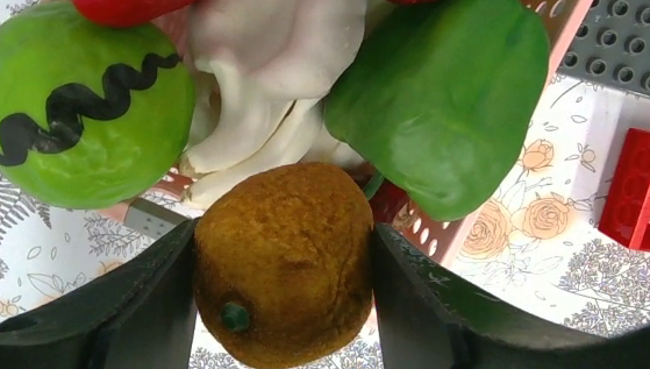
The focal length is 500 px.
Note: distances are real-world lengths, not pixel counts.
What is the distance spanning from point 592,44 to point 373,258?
0.216m

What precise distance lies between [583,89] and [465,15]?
14.8 cm

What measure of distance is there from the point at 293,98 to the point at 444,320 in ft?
0.403

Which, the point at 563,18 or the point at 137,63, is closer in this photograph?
the point at 137,63

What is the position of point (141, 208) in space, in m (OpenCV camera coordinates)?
(-0.084, 0.011, 0.223)

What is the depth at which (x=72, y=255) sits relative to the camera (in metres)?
0.317

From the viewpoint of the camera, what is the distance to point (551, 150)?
30.2 centimetres

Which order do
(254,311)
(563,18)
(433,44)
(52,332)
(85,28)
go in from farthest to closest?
(563,18) → (433,44) → (85,28) → (254,311) → (52,332)

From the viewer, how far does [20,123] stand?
15.5 centimetres

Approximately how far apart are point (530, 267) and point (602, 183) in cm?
6.6

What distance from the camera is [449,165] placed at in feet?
0.624

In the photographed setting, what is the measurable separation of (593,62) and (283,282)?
242mm

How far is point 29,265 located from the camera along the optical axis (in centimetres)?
31.8

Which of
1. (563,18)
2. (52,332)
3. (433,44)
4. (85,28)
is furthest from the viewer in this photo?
(563,18)

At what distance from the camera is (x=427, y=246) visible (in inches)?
9.52

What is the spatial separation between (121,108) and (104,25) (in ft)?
0.095

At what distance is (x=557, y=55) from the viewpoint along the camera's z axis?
20.6cm

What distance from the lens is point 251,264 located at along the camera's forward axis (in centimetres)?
11.8

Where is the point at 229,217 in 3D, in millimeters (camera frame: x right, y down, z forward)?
(-24, 8, 125)

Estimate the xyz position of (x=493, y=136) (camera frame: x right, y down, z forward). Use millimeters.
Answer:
(63, -18, 190)

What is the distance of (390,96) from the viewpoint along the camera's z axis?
0.604ft

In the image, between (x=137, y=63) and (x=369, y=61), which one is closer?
(x=137, y=63)

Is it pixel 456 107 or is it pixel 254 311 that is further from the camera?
pixel 456 107
